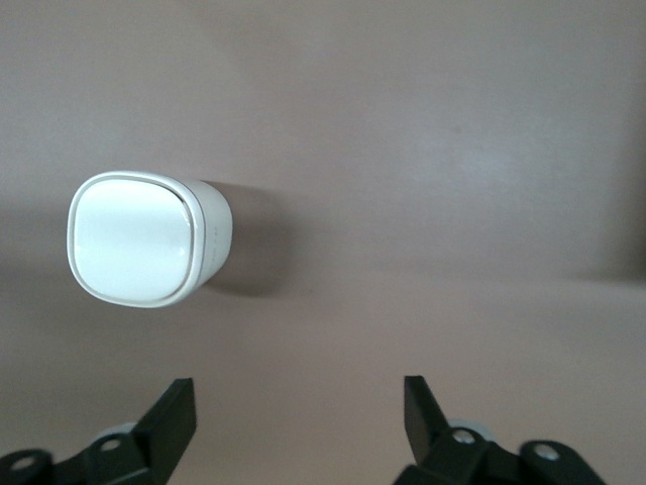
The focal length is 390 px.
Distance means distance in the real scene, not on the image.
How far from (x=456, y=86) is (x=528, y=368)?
36.6cm

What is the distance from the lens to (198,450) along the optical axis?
1.760 feet

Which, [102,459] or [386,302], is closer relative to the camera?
[102,459]

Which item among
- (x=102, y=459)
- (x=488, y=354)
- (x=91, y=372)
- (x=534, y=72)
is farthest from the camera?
(x=91, y=372)

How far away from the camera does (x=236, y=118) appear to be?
47.8cm

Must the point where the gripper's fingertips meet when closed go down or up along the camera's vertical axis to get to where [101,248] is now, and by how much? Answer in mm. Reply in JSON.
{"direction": "up", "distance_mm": 49}

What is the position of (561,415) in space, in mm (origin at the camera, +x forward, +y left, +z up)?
(505, -307, -226)

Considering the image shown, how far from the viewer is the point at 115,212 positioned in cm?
36.0

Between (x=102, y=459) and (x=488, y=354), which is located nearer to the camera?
(x=102, y=459)

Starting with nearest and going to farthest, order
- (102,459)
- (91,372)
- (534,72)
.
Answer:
1. (102,459)
2. (534,72)
3. (91,372)

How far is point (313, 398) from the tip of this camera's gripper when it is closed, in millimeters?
396

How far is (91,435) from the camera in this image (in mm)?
542

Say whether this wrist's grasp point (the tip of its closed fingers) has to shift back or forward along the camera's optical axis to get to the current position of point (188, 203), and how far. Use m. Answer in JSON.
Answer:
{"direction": "forward", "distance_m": 0.206}

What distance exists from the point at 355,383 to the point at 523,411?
0.731ft

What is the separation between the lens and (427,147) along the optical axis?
1.541 ft

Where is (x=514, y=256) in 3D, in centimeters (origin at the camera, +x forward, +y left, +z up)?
(48.2, -23.2, -1.6)

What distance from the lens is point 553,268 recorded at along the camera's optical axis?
48.1 cm

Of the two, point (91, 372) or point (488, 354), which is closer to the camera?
point (488, 354)

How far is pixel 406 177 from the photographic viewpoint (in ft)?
1.562

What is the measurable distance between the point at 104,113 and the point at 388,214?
378 mm

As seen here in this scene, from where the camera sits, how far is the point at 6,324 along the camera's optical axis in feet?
1.737

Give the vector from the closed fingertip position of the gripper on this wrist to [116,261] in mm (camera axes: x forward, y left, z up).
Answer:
(211, 190, 36)

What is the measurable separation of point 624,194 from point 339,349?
398mm

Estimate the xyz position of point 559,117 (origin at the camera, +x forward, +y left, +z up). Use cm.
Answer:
(45.7, -27.5, 14.9)

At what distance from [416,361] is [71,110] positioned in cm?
54.5

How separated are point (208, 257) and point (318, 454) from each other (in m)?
0.323

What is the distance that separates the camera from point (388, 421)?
518mm
